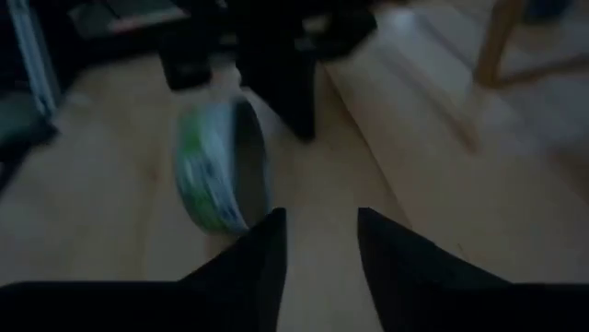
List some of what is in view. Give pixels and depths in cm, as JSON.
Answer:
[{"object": "tin", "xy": [221, 166], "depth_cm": 15.1}]

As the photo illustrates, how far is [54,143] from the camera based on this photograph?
12.44 inches

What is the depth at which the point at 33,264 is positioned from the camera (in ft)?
0.698

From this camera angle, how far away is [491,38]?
25.7 cm

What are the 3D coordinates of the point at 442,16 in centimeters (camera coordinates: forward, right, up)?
(39.5, 19.4, 20.2)

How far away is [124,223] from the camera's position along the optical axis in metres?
0.227

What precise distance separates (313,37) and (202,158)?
0.531ft

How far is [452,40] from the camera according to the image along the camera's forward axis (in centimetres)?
35.1

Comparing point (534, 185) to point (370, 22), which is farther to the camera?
point (370, 22)

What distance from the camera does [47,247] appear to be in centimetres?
22.1

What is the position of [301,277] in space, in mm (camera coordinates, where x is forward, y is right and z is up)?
(180, 2, -66)

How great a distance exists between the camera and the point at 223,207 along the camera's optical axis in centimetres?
15.5

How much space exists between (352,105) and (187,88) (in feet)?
0.502

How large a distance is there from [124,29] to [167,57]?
34.0 cm

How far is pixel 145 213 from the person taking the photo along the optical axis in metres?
0.231

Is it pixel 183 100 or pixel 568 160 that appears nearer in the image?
pixel 568 160

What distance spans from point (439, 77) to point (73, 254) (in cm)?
35.6

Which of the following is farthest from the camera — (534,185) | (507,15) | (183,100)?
(183,100)
